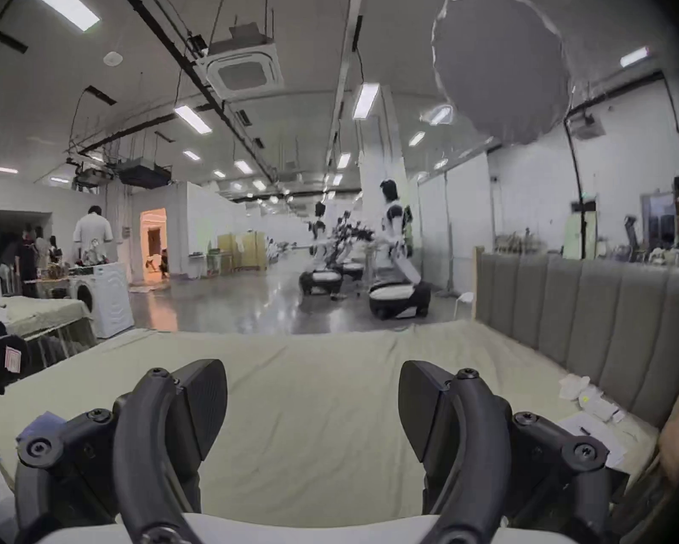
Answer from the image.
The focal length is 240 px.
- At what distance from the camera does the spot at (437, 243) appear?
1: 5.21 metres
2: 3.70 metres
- 2
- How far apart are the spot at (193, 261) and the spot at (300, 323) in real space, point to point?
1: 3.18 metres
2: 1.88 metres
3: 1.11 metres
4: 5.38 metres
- 4
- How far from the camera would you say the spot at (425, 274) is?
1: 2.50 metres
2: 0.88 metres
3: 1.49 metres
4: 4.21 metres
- 4
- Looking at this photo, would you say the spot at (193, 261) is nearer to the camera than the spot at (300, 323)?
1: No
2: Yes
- 1
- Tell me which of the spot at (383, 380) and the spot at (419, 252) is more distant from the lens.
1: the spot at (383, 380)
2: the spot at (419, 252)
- 2
